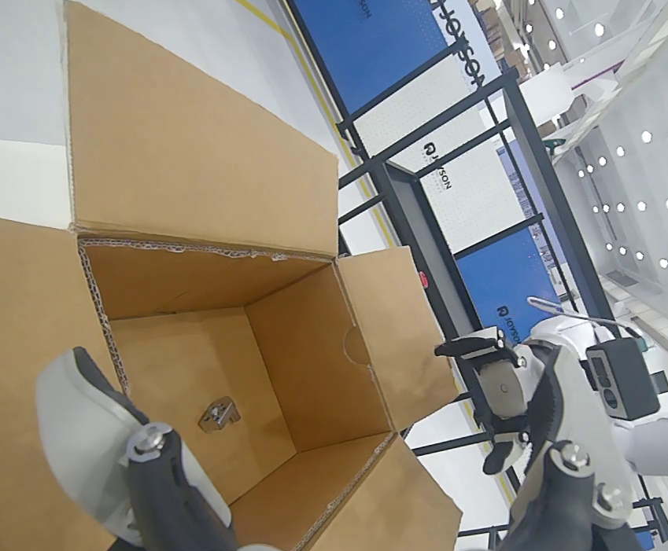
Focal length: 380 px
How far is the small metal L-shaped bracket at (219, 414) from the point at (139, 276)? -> 0.19 m
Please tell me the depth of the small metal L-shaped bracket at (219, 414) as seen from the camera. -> 0.40 m
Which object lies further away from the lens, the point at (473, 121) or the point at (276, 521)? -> the point at (473, 121)
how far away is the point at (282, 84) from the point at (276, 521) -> 2.81 m
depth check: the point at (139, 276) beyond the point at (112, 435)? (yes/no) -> yes
